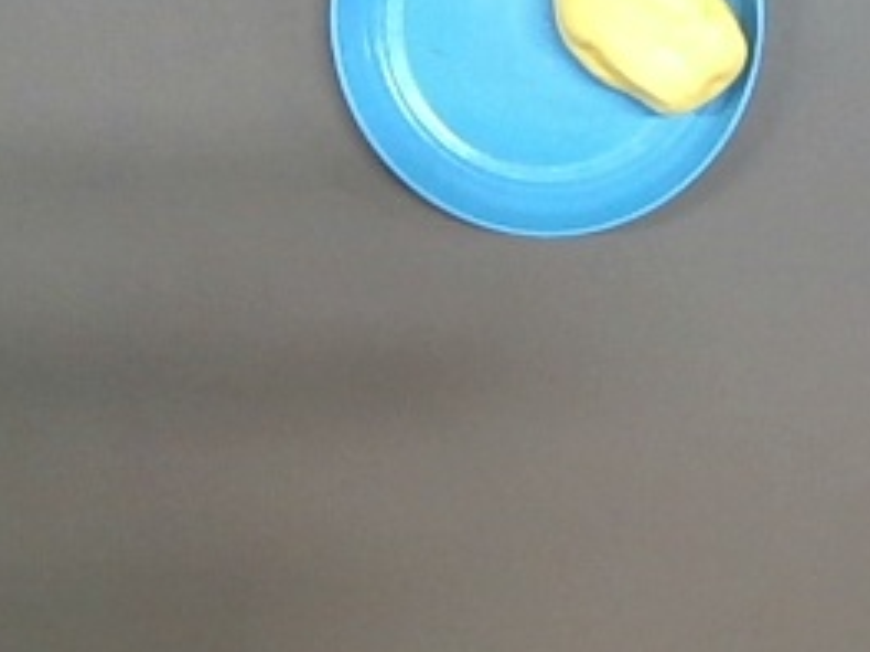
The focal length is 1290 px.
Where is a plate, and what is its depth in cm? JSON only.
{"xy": [464, 91], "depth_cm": 60.7}
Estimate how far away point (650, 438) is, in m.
0.65
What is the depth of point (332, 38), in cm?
60.8
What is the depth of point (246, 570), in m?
0.67
